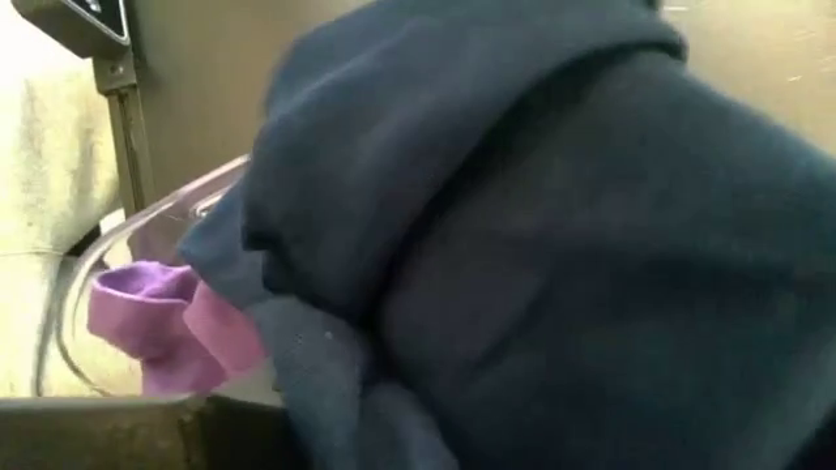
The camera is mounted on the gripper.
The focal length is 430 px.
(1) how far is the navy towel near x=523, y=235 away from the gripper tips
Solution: 0.047 metres away.
